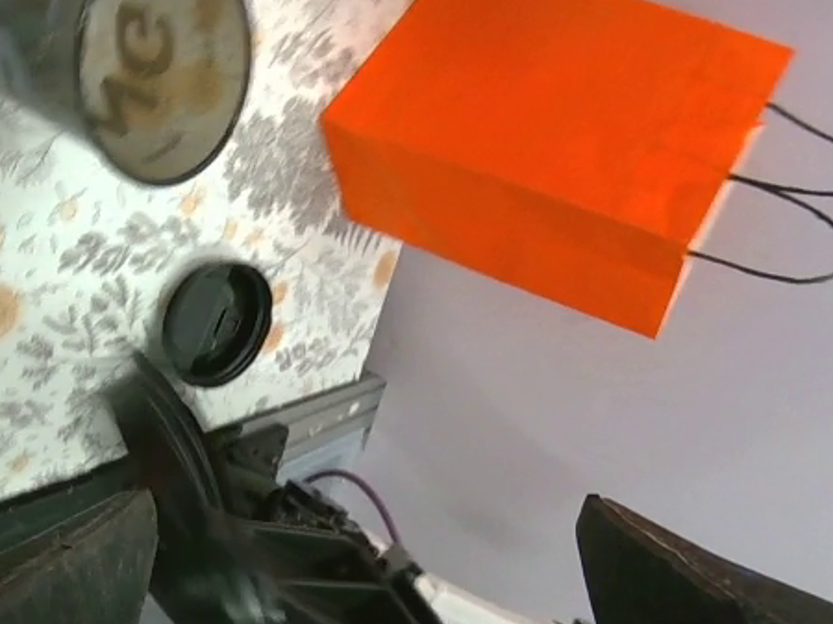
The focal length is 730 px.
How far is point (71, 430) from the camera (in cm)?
43.9
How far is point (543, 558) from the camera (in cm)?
80.4
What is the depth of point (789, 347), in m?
0.637
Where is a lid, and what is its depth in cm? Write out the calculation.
Pixel: (217, 319)
Edges: (216, 263), (216, 386)
Size in the image = 386 - 263 = 123 px
Physical size ≈ 8.7 cm
Depth = focal length · physical size / size in the image = 730 · 8.7 / 123 = 51.6 cm
